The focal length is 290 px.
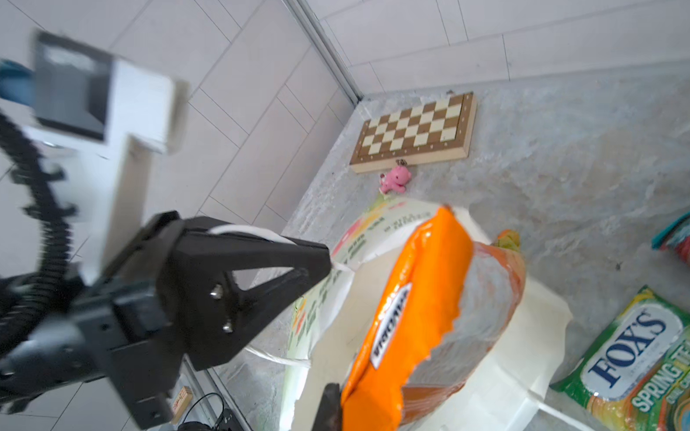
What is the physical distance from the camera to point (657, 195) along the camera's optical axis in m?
0.341

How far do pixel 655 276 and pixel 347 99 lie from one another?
2.383 ft

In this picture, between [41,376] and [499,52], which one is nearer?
[41,376]

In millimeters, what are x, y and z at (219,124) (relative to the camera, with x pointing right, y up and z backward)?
(-273, 181, -644)

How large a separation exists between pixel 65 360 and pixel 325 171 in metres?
0.639

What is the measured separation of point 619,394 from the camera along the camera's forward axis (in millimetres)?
254

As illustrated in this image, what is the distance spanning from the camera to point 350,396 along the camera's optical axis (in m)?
0.079

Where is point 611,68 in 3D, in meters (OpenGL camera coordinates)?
(0.396, 0.203, -0.455)

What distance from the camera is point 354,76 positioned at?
0.798 meters

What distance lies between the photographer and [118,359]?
119 mm

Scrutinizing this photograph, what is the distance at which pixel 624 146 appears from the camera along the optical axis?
0.387 metres

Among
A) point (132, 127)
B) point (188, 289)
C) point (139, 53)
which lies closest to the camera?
point (132, 127)

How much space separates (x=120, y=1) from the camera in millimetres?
507

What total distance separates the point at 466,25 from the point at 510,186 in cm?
28.6

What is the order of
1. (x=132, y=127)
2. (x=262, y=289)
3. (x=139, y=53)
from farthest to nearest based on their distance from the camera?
(x=139, y=53), (x=262, y=289), (x=132, y=127)

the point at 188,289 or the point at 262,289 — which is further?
the point at 262,289

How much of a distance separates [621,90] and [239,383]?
765 millimetres

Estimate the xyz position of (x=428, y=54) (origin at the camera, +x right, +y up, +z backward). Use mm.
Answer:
(171, 307, -624)

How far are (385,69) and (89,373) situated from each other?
2.433ft

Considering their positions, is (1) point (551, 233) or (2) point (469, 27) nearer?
(1) point (551, 233)

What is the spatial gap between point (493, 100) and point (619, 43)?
6.62 inches

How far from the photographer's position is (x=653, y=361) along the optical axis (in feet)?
0.829

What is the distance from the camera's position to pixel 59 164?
122 millimetres
